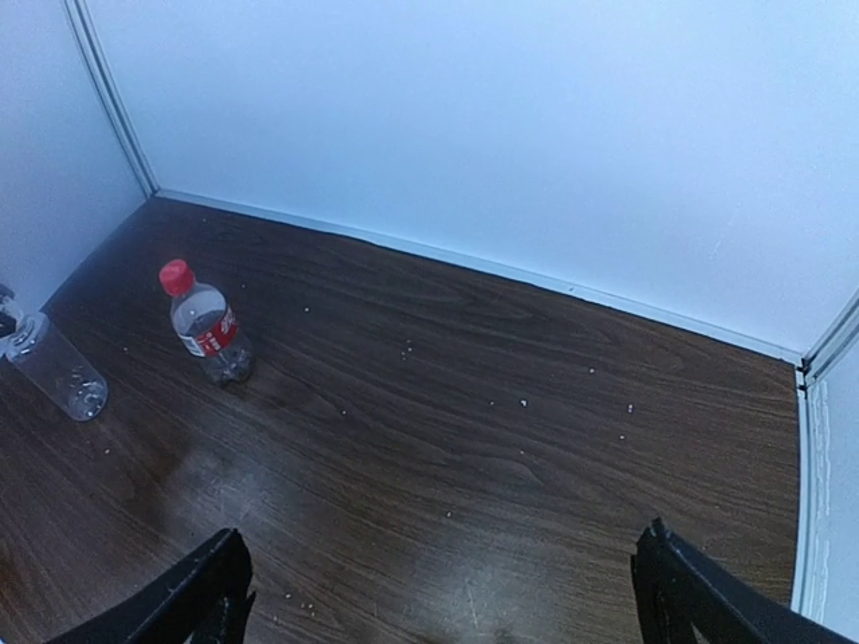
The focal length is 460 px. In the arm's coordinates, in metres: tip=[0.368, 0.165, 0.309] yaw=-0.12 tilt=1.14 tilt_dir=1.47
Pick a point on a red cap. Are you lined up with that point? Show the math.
Red cap: pixel (177, 275)
Where the gripper would land if it went straight down: (459, 628)
Error right in the picture ≈ -0.240 m
Error up in the picture ≈ 0.253 m
Picture right, in the arm's axes = (cos(yaw), sin(yaw)) = (cos(-0.12), sin(-0.12)) = (0.993, -0.120)
Picture up, in the arm's axes = (-sin(yaw), cos(yaw)) = (0.120, 0.993)
Move = error right × picture right + error up × picture up = -0.240 × (0.993, -0.120) + 0.253 × (0.120, 0.993) = (-0.208, 0.280) m
Target = tip + move = (0.368, 0.165) + (-0.208, 0.280) = (0.160, 0.445) m
Length of the move = √((-0.208)² + 0.280²) = 0.349 m
Lined up (within 0.02 m)? 0.349 ≥ 0.02, so no
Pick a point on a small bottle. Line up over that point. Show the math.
Small bottle: pixel (207, 329)
Where the gripper would land if it went straight down: (459, 628)
Error right in the picture ≈ -0.232 m
Error up in the picture ≈ 0.242 m
Picture right, in the arm's axes = (cos(yaw), sin(yaw)) = (cos(-0.12), sin(-0.12)) = (0.993, -0.120)
Picture up, in the arm's axes = (-sin(yaw), cos(yaw)) = (0.120, 0.993)
Move = error right × picture right + error up × picture up = -0.232 × (0.993, -0.120) + 0.242 × (0.120, 0.993) = (-0.201, 0.268) m
Target = tip + move = (0.368, 0.165) + (-0.201, 0.268) = (0.167, 0.433) m
Length of the move = √((-0.201)² + 0.268²) = 0.335 m
Lined up already (within 0.02 m)? 0.335 ≥ 0.02, so no
